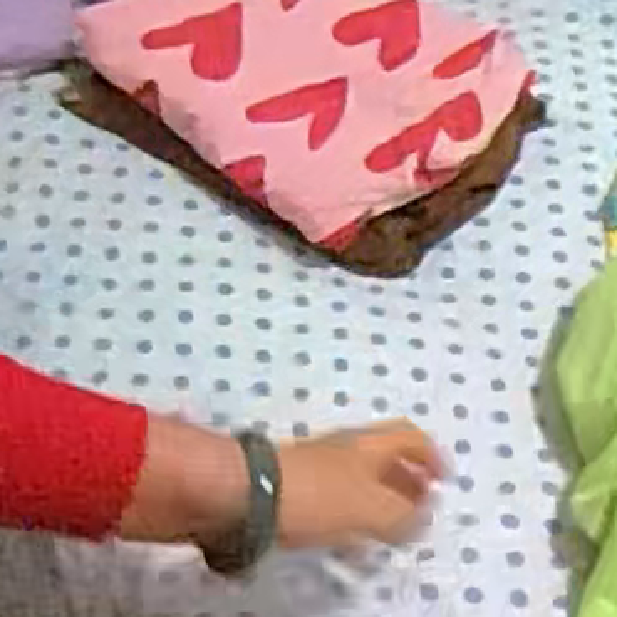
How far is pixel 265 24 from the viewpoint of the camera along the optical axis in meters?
0.904

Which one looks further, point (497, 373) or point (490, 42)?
point (490, 42)

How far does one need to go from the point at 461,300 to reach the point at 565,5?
13.44 inches

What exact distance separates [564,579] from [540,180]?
33.0cm

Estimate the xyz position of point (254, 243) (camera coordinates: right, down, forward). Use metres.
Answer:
(-0.036, -0.042, 0.834)

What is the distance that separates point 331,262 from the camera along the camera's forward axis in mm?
832

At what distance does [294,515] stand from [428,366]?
0.736ft

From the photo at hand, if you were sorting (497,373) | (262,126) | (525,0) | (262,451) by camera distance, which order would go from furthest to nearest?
(525,0) > (262,126) > (497,373) > (262,451)

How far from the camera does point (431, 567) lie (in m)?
0.673

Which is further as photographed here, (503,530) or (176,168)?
(176,168)

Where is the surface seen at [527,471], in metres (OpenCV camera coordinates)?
(0.128, 0.096, 0.716)

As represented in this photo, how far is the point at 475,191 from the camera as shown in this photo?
850 mm

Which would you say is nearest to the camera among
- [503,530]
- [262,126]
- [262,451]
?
[262,451]

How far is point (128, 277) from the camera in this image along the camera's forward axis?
81.3 cm

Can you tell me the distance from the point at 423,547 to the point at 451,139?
0.922 feet

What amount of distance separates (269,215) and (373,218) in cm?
7.3

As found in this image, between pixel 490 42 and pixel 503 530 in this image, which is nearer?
pixel 503 530

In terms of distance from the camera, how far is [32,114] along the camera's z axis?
903 millimetres

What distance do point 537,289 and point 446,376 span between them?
0.107 m

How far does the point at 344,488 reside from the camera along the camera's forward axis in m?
0.572

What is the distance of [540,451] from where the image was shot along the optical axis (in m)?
0.723

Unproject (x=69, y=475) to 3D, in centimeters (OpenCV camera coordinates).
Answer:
(-10.5, 7.4, 54.8)

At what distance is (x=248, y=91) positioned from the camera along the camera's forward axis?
0.862 metres
